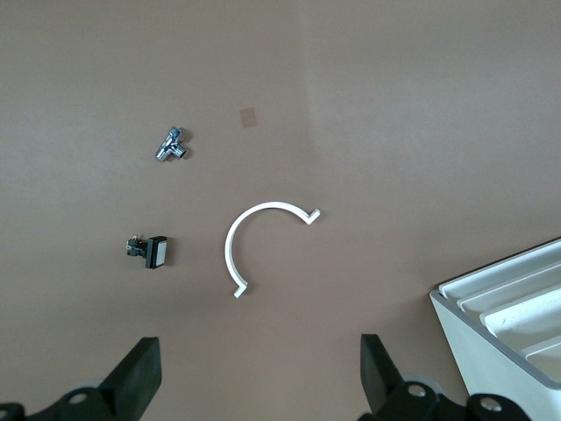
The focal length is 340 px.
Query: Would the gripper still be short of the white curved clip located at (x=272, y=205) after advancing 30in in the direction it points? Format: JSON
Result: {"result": false}
